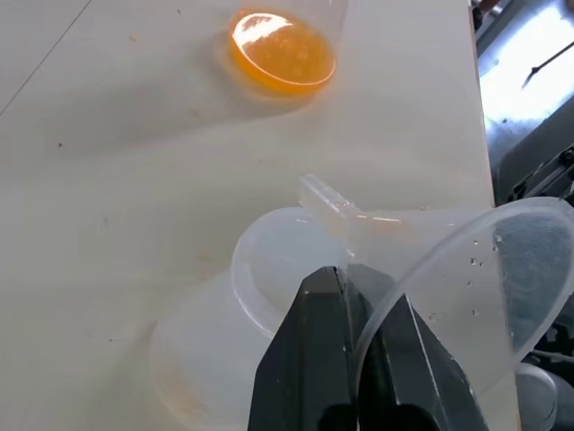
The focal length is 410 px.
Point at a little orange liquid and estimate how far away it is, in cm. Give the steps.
Location: (281, 52)
Edge pixels: (229, 42), (335, 64)
Size in pixels = √((335 − 229)² + (64 − 42)²) = 108 px
True size ≈ 8.7 cm
Distance = focal length × true size ÷ size in pixels = 410 × 8.7 ÷ 108 = 33.0 cm
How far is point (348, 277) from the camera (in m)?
0.09
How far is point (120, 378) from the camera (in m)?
0.19
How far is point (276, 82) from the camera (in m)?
0.31
